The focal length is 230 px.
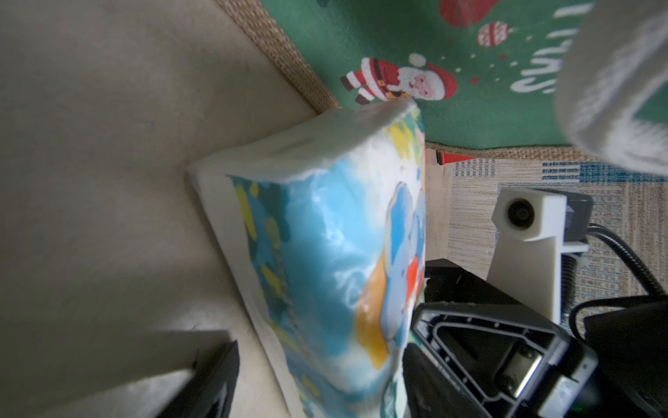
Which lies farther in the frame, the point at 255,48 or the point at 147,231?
the point at 255,48

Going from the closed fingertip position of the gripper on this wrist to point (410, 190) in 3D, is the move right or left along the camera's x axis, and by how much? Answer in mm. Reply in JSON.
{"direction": "right", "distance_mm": 31}

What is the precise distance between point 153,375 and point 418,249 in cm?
10.3

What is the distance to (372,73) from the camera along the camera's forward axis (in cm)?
11.3

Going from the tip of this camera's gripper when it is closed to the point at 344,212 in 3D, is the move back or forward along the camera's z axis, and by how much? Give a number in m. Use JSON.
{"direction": "back", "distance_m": 0.038}

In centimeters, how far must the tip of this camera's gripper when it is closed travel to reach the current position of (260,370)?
4.0

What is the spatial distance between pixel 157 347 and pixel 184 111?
0.07 meters

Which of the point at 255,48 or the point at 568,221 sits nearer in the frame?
the point at 255,48

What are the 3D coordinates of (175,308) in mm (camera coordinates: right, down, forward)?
(-49, 33, 77)

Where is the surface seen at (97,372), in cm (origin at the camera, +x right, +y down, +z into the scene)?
(-6.1, 4.3, 6.3)

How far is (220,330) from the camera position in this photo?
0.300 ft

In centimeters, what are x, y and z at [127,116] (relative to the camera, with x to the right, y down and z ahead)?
(-5.3, -2.2, 6.3)

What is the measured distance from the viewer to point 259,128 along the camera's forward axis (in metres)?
0.10

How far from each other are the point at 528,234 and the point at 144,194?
0.684 ft

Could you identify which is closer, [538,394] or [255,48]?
[255,48]

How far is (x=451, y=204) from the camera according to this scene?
0.59m

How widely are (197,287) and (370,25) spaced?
0.11 m

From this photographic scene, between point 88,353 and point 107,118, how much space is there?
0.06m

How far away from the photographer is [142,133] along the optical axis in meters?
0.07

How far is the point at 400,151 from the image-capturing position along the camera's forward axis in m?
0.08

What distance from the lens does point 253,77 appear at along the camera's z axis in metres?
0.09

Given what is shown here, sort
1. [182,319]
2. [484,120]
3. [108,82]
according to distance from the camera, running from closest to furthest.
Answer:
[108,82] → [182,319] → [484,120]

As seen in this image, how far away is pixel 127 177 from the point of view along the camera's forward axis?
6.4 cm

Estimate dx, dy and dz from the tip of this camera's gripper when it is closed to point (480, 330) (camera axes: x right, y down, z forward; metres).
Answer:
(0.093, 0.020, 0.042)

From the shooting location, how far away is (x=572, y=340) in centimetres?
13.7

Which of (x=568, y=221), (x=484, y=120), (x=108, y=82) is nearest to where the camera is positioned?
(x=108, y=82)

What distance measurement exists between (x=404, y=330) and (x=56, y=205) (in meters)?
0.11
